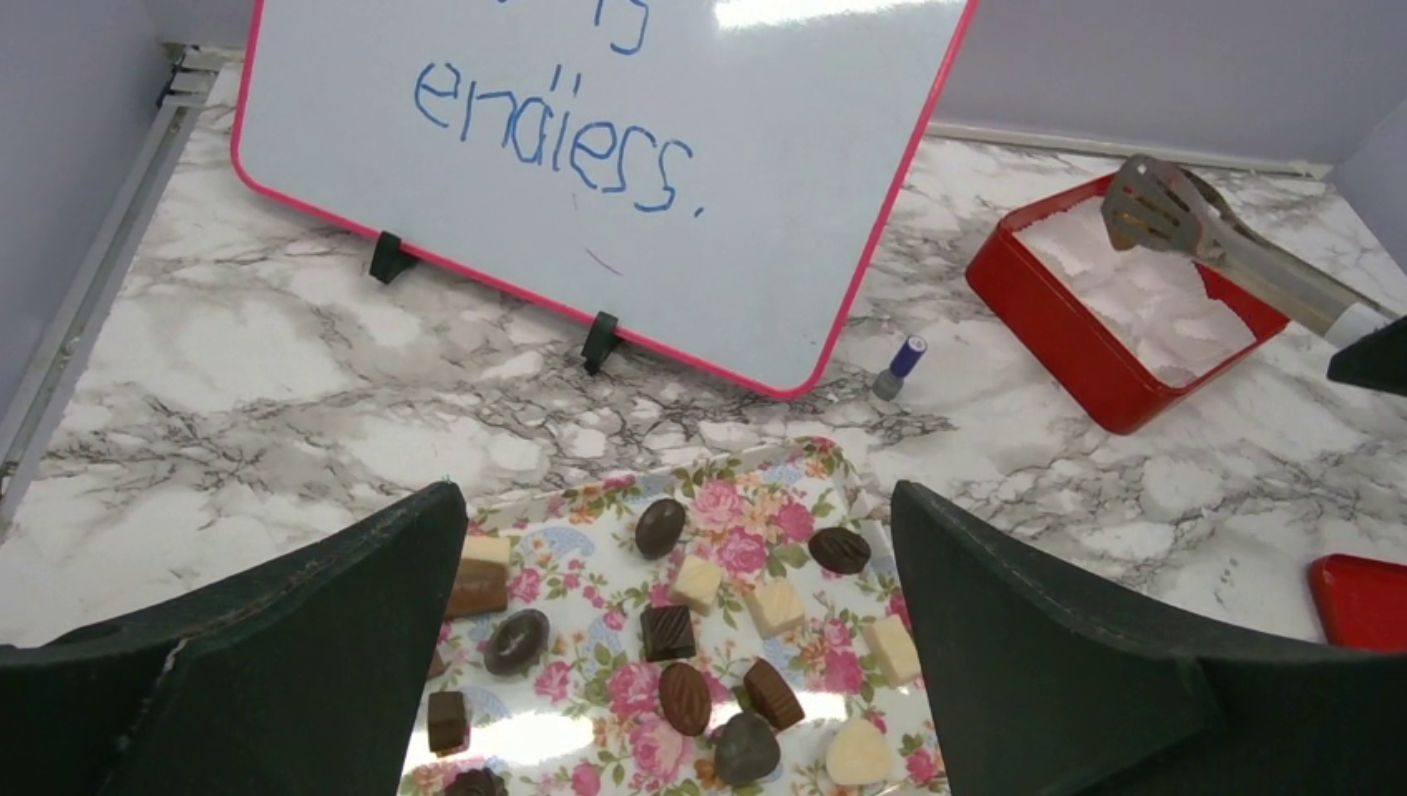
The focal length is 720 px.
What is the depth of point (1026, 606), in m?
0.087
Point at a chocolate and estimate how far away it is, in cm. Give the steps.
Position in the image: (682, 697)
Opposite edges: (684, 662), (684, 735)
Apparent size = 735 - 662 = 73 px
Actual size ≈ 3.5 cm
Depth = focal length * actual size / apparent size = 720 * 3.5 / 73 = 34.5 cm
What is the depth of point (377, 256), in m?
0.463
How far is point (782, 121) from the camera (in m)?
0.420
